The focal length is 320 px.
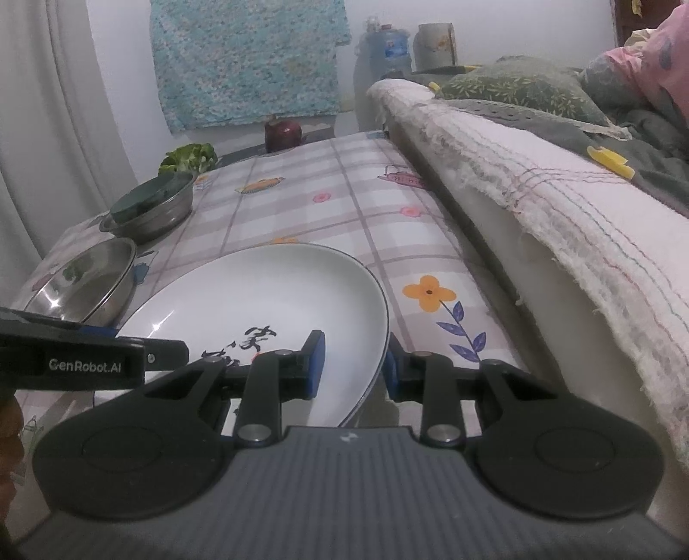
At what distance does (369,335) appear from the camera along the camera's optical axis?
0.146 m

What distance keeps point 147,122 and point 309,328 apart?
2.186 metres

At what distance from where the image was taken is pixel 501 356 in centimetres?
17.0

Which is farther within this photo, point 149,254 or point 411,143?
point 411,143

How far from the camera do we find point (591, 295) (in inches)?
4.92

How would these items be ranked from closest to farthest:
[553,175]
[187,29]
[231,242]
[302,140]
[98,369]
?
[98,369] < [553,175] < [231,242] < [302,140] < [187,29]

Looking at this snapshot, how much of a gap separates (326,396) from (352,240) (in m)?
0.164

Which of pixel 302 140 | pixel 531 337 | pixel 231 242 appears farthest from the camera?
pixel 302 140

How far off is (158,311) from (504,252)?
0.249 meters

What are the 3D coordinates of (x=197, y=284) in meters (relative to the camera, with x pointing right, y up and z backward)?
(-0.107, -0.016, -0.207)

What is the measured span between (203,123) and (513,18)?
92.21 inches

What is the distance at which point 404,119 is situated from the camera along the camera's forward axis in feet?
1.587

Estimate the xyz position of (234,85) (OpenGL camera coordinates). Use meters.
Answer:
(-0.772, 1.182, -1.819)

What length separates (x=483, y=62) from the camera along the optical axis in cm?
174.6

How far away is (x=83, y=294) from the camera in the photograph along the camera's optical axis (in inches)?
11.20

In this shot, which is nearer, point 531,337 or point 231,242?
point 531,337

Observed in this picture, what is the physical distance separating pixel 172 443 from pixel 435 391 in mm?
61

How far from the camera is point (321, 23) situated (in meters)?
1.640

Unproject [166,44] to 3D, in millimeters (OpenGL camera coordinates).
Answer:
(-1260, 1497, -1554)

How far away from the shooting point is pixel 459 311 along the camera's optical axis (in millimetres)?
200

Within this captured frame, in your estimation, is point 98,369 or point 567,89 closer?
point 98,369

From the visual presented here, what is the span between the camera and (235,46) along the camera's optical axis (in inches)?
65.63

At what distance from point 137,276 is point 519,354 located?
374 mm
